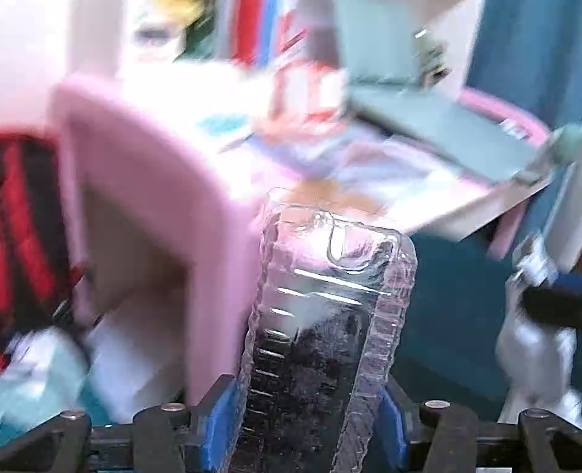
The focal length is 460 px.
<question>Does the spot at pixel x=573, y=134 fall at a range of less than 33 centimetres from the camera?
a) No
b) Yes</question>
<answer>a) No</answer>
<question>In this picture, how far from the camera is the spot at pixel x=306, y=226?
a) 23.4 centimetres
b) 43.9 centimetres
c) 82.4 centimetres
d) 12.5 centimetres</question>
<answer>d) 12.5 centimetres</answer>
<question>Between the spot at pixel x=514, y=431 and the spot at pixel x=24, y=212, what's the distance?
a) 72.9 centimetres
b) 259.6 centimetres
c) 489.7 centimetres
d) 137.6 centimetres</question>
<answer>a) 72.9 centimetres</answer>
